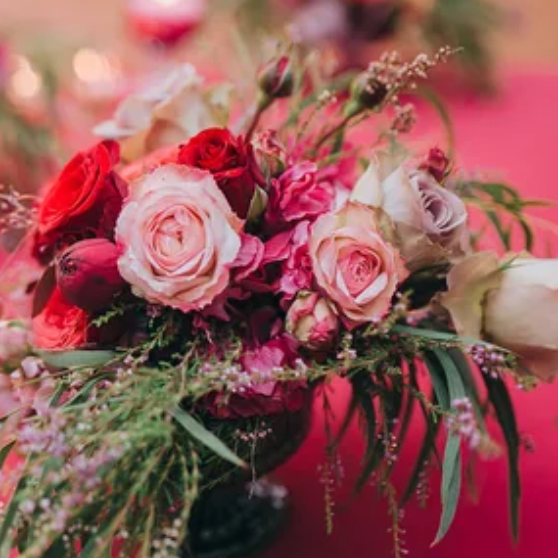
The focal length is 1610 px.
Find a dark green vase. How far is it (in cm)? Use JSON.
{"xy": [243, 504], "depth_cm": 91.7}
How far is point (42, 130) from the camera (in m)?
1.359
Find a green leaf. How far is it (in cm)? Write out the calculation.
Location: (510, 445)
Opposite edges: (498, 378), (519, 537)
Size in pixels = √((519 − 498)² + (537 − 378)²) = 160 px
Actual size ≈ 8.8 cm
Distance from the camera = focal length × actual size / size in pixels = 1610 × 8.8 / 160 = 88.6 cm
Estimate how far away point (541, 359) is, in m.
0.857
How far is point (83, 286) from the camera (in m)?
0.827
